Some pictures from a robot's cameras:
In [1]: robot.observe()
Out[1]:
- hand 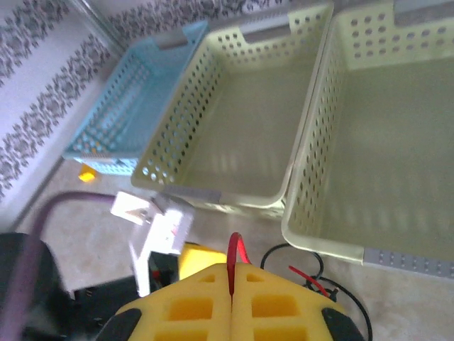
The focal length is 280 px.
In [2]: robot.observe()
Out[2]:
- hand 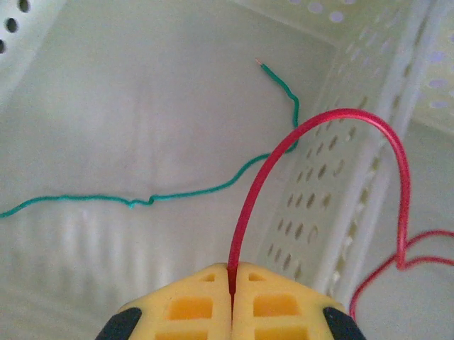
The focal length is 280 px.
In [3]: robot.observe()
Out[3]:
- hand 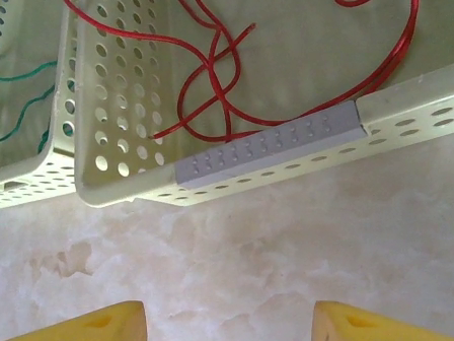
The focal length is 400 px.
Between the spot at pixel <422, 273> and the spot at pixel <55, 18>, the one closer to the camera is the spot at pixel <422, 273>.
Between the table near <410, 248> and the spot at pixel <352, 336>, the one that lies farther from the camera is the table near <410, 248>.
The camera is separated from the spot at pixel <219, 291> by 0.240 m.
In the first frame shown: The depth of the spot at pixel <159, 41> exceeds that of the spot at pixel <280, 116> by 0.159 m.
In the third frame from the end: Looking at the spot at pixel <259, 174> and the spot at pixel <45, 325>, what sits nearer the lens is the spot at pixel <45, 325>.
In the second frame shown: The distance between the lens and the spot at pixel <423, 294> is 0.175 m.
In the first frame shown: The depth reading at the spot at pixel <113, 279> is 0.396 m.
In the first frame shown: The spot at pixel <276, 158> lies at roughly 0.370 m from the camera.
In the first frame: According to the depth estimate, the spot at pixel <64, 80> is 0.686 m from the camera.
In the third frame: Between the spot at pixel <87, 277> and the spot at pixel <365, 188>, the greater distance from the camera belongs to the spot at pixel <87, 277>.
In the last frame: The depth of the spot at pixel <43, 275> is 0.327 m.
